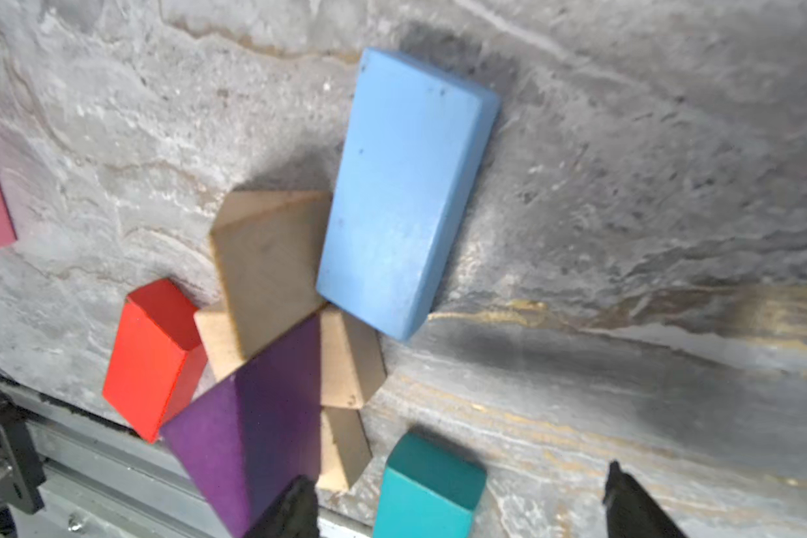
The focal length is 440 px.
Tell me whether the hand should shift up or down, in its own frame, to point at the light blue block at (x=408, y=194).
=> For pointing at the light blue block at (x=408, y=194), the required vertical shift in gripper coordinates is up.
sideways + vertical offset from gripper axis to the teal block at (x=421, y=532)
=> Aligning the claw with the teal block at (x=421, y=532) in the tool frame takes 14 millimetres to the left and 40 millimetres down.
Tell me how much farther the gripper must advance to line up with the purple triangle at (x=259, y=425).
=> 17 millimetres forward.
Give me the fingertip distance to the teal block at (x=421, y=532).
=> 47 millimetres from the fingertips.
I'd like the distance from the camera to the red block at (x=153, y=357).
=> Estimated at 155 millimetres.
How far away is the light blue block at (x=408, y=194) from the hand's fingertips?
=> About 65 millimetres.
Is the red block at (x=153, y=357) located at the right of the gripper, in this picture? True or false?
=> False.
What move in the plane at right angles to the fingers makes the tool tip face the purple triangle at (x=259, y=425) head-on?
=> That's 52 millimetres to the left and 3 millimetres up.
